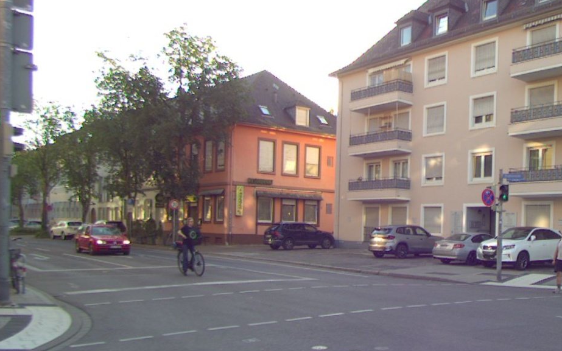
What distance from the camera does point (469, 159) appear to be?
30.3m

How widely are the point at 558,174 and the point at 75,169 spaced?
43.1 metres

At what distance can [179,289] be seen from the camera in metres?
15.2

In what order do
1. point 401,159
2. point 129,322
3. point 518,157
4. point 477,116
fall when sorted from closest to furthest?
1. point 129,322
2. point 518,157
3. point 477,116
4. point 401,159

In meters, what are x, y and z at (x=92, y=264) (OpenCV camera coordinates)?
(-6.86, 3.26, 23.70)

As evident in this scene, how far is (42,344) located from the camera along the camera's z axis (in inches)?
338

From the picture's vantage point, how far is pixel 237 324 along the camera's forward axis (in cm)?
999

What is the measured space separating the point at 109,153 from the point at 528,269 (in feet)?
111

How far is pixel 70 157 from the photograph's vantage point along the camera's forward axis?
55702 millimetres

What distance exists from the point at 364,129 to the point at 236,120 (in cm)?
846

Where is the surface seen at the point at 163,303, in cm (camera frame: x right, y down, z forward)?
(-236, 254, 1271)

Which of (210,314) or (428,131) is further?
(428,131)

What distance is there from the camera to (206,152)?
46.1 meters

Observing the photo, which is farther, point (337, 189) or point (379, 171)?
point (337, 189)

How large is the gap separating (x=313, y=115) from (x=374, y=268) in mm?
26330

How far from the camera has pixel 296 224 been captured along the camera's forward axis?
123 ft

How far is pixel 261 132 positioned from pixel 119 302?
31.8m

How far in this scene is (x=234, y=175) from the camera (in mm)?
43074

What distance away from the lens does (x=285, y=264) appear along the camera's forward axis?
25.9 meters

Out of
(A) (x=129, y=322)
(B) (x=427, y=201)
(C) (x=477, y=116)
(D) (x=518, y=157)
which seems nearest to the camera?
(A) (x=129, y=322)

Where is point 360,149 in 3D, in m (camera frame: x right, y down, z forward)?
(4.81, -1.47, 36.10)

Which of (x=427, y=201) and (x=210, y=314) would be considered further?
(x=427, y=201)

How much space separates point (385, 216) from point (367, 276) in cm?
1551
